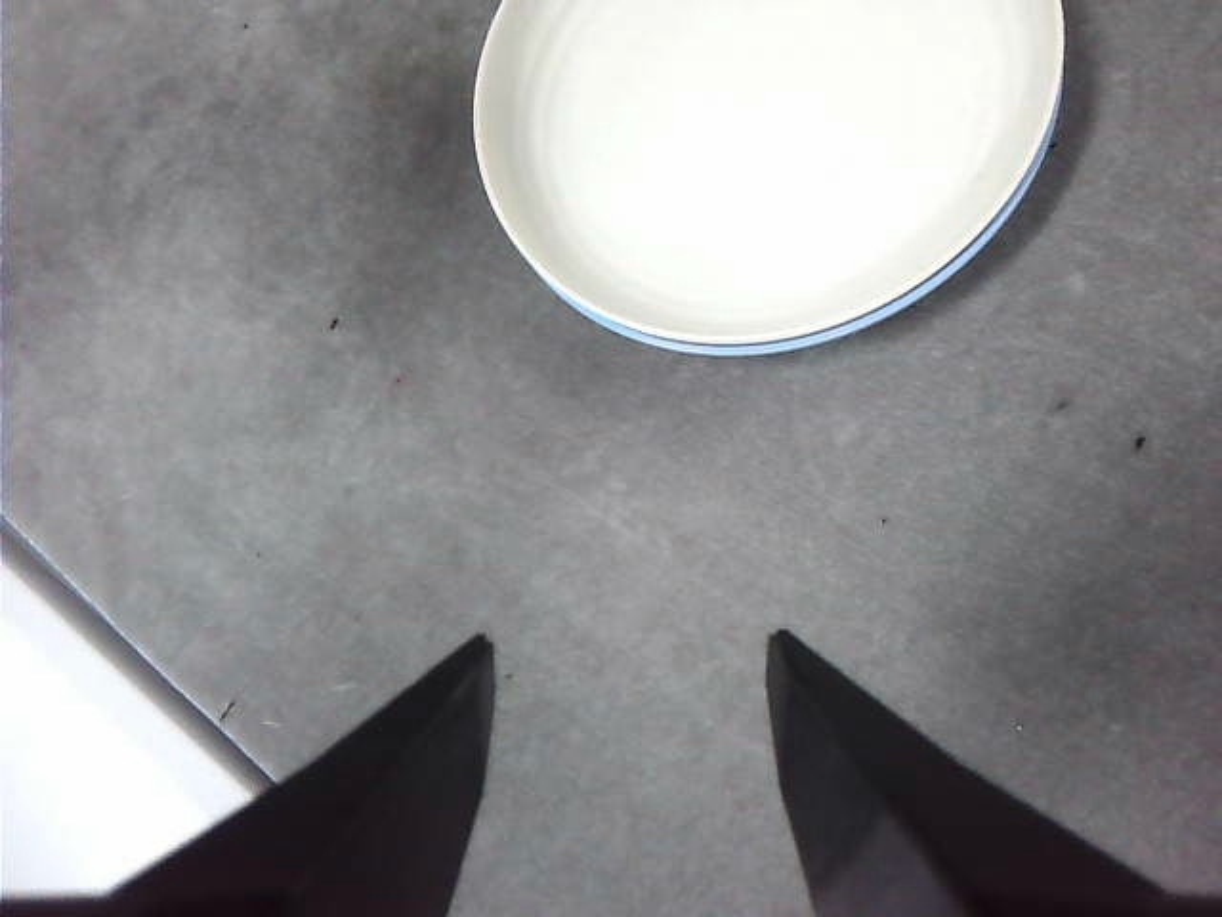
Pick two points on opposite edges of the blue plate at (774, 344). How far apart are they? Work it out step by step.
Actual span ≈ 18.6 cm
Edge pixels: (482, 178), (1033, 178)
Span in the image = 1033 − 482 = 551 px
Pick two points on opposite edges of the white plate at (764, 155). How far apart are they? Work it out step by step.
Actual span ≈ 18.6 cm
Edge pixels: (482, 178), (1033, 178)
Span in the image = 1033 − 482 = 551 px
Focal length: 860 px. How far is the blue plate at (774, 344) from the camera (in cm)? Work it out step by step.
Distance = focal length × actual span ÷ span in the image = 860 × 18.6 ÷ 551 = 29.0 cm
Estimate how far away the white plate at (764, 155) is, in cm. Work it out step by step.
Distance = focal length × actual span ÷ span in the image = 860 × 18.6 ÷ 551 = 29.0 cm
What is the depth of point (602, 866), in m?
0.275
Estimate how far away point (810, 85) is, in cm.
32.0
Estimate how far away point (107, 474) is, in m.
0.374
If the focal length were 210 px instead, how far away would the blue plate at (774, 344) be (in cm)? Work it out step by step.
Distance = focal length × actual span ÷ span in the image = 210 × 18.6 ÷ 551 = 7.1 cm
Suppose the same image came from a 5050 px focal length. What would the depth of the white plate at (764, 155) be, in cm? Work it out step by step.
Distance = focal length × actual span ÷ span in the image = 5050 × 18.6 ÷ 551 = 170.5 cm
